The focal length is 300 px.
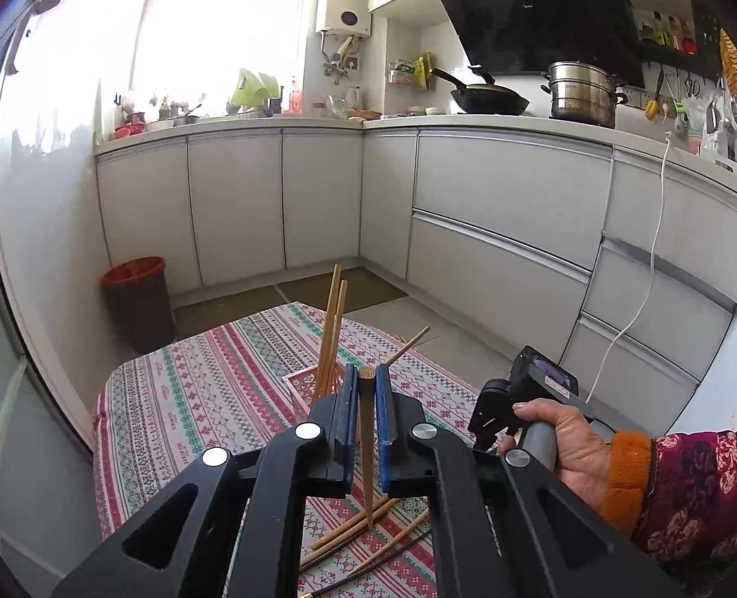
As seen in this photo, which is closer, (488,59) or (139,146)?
(139,146)

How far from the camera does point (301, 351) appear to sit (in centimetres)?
55.8

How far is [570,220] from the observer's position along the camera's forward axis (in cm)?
63.4

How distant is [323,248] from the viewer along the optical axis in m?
1.451

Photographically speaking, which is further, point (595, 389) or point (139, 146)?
point (139, 146)

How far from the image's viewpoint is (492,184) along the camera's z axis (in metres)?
0.818

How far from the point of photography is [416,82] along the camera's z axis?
1.417 metres

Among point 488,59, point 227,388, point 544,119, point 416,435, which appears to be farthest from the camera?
point 488,59

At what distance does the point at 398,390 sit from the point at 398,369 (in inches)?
2.21

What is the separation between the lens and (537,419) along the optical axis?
20.7 cm

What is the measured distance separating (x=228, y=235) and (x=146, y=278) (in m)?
0.443

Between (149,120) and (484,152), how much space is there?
1.680m

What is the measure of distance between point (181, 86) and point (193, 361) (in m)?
1.645

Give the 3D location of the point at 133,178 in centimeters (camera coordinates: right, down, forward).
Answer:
(-90.2, -46.6, 81.2)

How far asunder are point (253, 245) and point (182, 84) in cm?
114.3

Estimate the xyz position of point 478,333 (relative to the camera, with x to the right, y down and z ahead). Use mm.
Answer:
(405, 125, 1047)

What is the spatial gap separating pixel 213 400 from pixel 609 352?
2.980 ft

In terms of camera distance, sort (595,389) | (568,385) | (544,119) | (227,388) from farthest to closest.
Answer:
(595,389) > (544,119) > (227,388) > (568,385)

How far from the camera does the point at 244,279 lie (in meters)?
1.290

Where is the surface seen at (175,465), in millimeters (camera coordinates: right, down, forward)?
(-266, 228, 300)

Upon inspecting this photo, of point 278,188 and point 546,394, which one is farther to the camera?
point 278,188

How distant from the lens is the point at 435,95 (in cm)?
145.4

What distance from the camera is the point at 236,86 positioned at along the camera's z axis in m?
1.111
